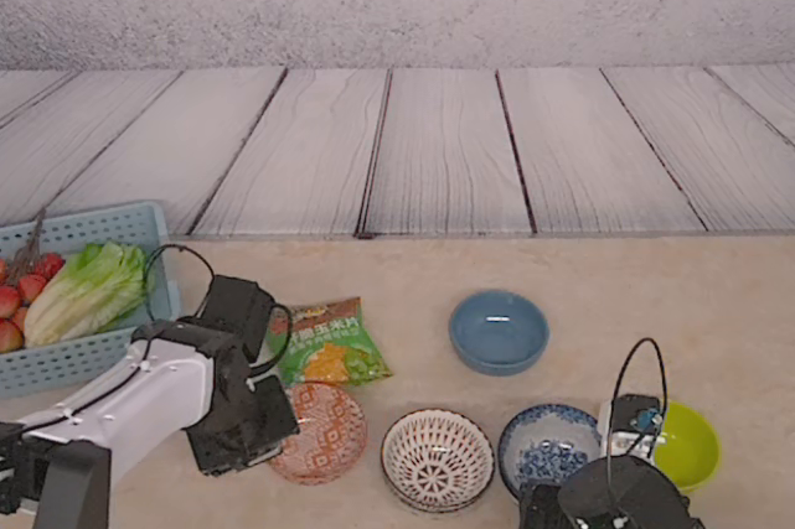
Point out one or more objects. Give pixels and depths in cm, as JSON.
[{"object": "plain blue bowl", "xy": [497, 332], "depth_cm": 111.3}]
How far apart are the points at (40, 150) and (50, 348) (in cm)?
27.9
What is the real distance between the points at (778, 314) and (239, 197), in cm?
69.8
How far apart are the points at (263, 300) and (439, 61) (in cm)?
40.1
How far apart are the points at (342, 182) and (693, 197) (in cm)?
46.3
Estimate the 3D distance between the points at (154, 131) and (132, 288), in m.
0.195
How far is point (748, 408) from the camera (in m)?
1.072
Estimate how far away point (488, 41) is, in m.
1.057
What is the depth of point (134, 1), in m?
1.019
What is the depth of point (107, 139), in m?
1.158
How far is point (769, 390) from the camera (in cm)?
108.8
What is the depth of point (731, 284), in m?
1.193
